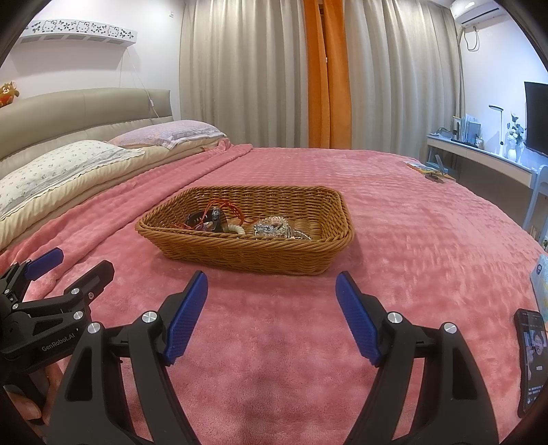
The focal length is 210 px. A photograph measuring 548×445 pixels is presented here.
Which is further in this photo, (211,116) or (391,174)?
(211,116)

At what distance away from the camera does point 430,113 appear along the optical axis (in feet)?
4.83

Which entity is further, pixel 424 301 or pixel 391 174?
pixel 391 174

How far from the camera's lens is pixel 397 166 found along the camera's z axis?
0.86 meters

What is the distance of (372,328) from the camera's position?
0.07 metres

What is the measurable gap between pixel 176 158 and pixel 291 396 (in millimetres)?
1000

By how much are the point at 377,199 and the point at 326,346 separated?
0.40m

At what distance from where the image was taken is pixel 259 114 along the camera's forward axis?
6.083ft

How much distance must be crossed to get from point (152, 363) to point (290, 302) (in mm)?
176

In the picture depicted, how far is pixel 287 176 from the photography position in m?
0.66

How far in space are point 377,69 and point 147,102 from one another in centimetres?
205.9

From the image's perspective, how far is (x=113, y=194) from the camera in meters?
0.50

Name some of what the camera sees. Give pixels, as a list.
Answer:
- black smartphone [531,359]
- pale beaded bracelet [238,230]

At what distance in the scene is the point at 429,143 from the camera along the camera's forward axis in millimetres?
1560

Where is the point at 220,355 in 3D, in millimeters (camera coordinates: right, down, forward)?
(-45, 113, 151)

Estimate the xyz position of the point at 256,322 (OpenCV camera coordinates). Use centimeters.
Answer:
(-1.6, 9.5, 18.5)

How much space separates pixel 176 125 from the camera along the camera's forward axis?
3.294ft
